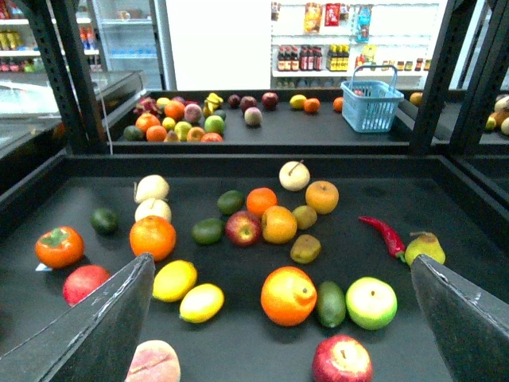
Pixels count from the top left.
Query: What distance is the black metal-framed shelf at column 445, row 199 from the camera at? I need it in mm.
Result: about 876 millimeters
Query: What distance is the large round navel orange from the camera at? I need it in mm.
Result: about 507 millimeters
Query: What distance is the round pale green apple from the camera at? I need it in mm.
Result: about 514 millimeters
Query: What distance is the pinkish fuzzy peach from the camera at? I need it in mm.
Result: about 428 millimeters
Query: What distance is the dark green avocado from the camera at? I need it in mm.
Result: about 531 millimeters
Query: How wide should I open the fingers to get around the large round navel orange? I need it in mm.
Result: about 92 millimeters
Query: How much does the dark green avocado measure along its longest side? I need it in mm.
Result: about 79 millimeters
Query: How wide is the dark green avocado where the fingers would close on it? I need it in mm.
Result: about 50 millimeters
